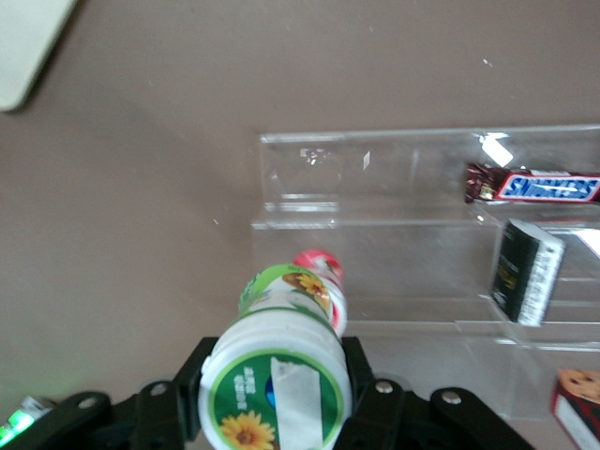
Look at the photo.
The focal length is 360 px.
I need to know: is pixel (409,195) over 7 in from the camera? yes
What's the depth of pixel (189,380) in this frame (inches)? Reply in plain English. Its depth is about 4.4 in.
From the viewpoint of this shot, is the green gum at (277,376) under 2 in away? no
Say the depth of pixel (493,280). Report lengths in inches. Reply in plain English. Pixel (493,280) sits about 13.0 in away.
Is pixel (48,396) farther from the camera than pixel (142,168)? yes
Let me know the depth of pixel (434,251). Report lengths in inches. Reply in plain English. Roughly 15.7 in.
